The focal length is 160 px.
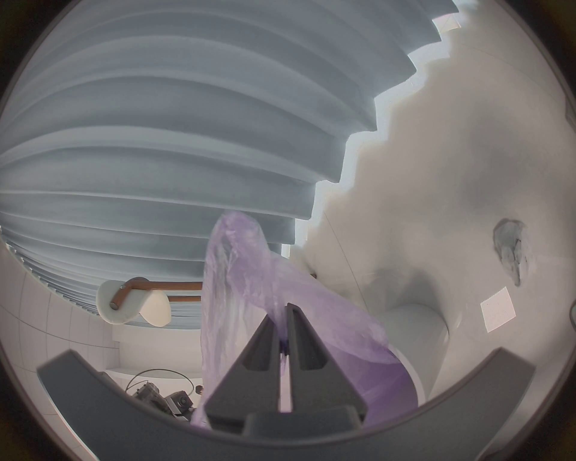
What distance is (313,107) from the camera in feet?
1.157

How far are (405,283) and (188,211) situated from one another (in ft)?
2.430

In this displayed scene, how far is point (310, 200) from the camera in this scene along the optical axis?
24.49 inches

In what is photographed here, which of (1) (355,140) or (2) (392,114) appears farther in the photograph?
(1) (355,140)

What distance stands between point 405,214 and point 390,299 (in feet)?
0.742

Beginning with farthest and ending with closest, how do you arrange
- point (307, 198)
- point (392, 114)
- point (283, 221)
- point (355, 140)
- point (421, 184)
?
1. point (283, 221)
2. point (307, 198)
3. point (355, 140)
4. point (392, 114)
5. point (421, 184)

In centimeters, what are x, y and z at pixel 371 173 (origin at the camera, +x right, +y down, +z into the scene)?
(26.3, -17.8, 43.0)

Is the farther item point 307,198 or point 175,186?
point 307,198

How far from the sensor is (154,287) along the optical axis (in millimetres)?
369

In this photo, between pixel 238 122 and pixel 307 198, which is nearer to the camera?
pixel 238 122

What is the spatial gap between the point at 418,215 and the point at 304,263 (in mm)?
505

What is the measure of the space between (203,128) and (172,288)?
45.5cm

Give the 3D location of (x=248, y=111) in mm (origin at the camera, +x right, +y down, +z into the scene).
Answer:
(-99, -305, 330)

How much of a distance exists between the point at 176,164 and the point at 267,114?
1.008 feet

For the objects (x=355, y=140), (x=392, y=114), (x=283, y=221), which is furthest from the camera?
(x=283, y=221)

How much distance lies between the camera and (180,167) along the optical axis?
39.9cm

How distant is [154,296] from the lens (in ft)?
1.599

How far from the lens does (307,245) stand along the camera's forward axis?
2.293 ft

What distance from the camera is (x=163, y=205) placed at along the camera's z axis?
1.621ft

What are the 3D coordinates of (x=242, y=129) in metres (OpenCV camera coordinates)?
(-0.110, -0.250, 0.335)

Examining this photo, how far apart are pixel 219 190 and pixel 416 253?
0.578m

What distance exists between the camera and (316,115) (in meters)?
0.384

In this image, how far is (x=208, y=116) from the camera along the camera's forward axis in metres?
0.291
